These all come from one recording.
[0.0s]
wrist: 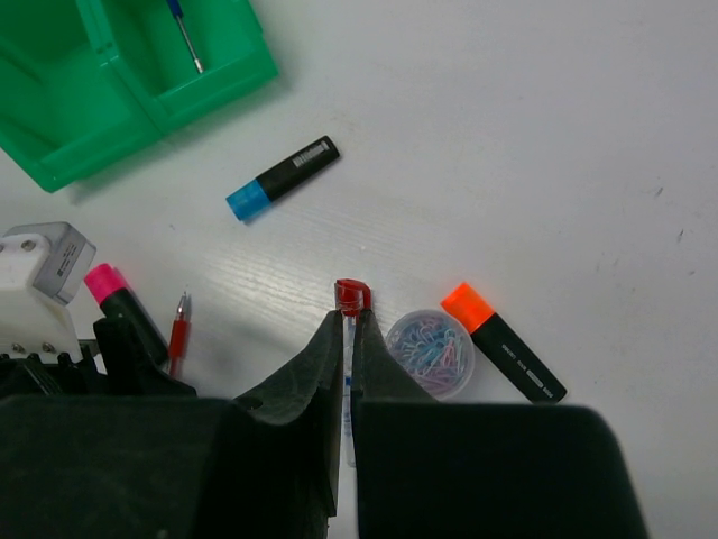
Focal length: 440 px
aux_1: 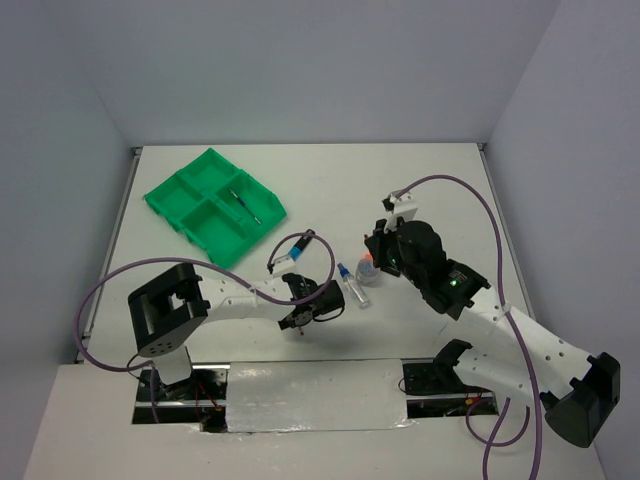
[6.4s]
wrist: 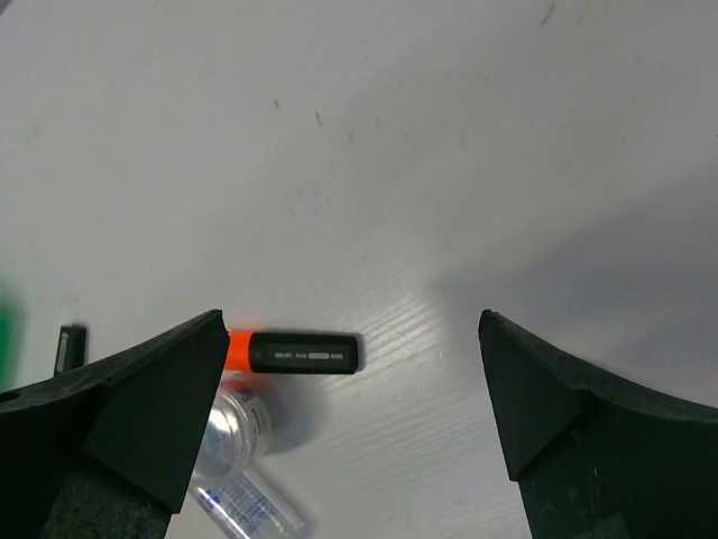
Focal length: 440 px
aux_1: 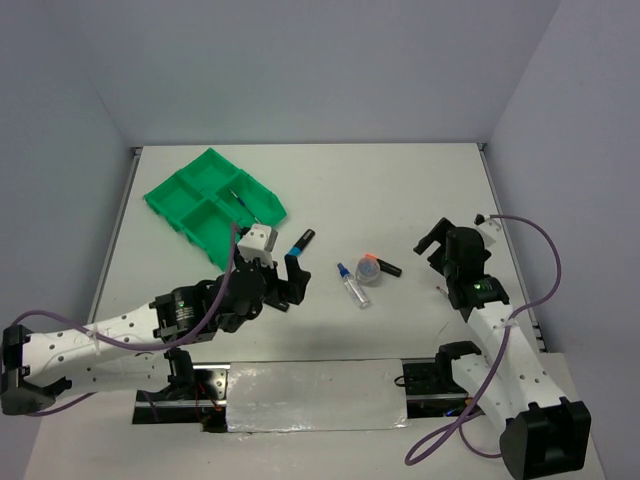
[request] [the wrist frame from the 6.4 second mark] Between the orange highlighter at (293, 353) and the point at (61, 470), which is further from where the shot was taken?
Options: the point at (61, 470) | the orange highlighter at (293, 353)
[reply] the orange highlighter at (293, 353)
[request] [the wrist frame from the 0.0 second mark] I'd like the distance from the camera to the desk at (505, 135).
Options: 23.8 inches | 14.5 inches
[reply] 14.5 inches
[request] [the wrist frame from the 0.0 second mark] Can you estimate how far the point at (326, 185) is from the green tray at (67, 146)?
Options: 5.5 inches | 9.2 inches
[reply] 9.2 inches
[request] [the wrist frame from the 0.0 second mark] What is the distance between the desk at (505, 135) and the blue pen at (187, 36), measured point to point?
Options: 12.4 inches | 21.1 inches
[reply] 12.4 inches
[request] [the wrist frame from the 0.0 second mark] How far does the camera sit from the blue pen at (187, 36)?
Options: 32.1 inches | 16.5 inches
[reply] 16.5 inches
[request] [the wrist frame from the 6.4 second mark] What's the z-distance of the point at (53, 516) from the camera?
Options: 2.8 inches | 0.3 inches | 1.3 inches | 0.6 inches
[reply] 2.8 inches
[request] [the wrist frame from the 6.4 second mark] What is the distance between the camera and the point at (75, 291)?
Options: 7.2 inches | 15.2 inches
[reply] 15.2 inches
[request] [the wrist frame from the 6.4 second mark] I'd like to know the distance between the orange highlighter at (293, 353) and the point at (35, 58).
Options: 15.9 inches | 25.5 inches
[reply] 15.9 inches
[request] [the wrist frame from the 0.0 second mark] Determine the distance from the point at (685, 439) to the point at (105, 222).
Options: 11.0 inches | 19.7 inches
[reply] 19.7 inches
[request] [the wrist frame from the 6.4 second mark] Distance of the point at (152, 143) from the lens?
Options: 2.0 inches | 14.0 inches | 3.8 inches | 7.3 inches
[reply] 14.0 inches
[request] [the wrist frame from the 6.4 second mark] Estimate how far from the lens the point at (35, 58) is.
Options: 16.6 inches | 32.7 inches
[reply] 16.6 inches
